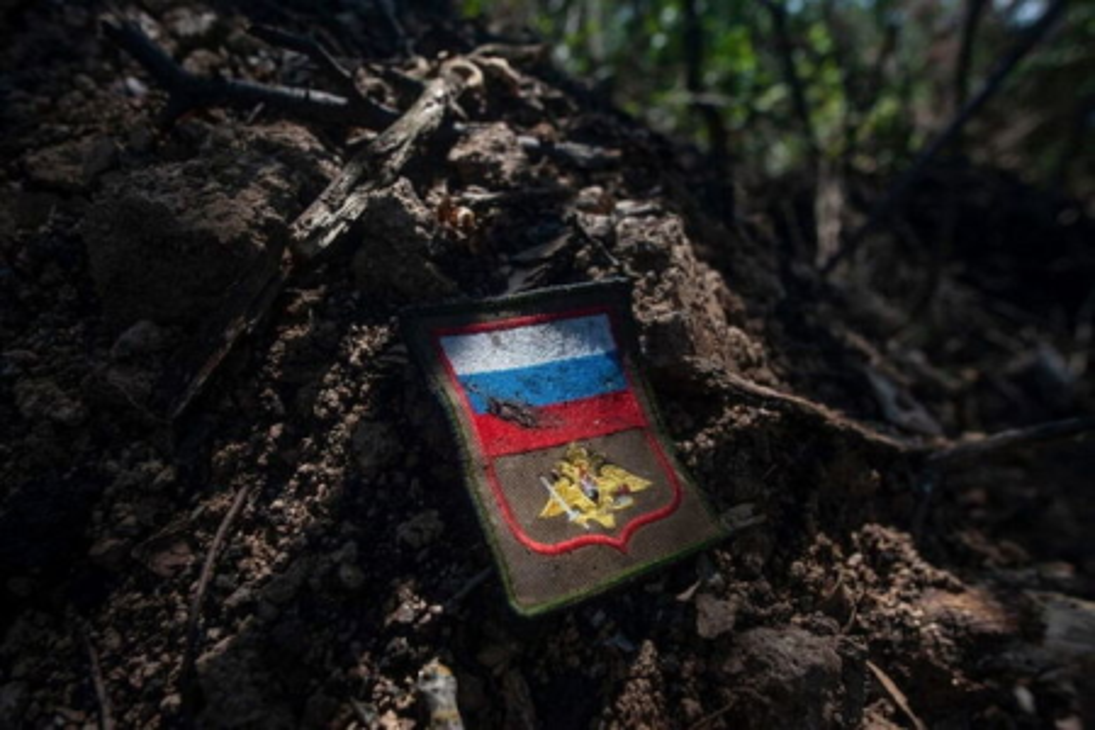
(1) What is the depth value of the rectangular badge at (x=560, y=441)?
1) 0.331 m
2) 0.225 m
Solution: 2)
(2) How far is the thin branch at (x=310, y=239) from the rectangular badge at (x=560, y=441)?
1) 0.222 m
2) 0.103 m
Solution: 2)
(3) Given the spot at (x=341, y=419) and the burnt branch at (x=239, y=91), return the one farther from the camera.
1) the spot at (x=341, y=419)
2) the burnt branch at (x=239, y=91)
Solution: 2)
(4) What's the distance to the spot at (x=767, y=529) from the camera position?
1) 0.431 m
2) 0.244 m
Solution: 2)
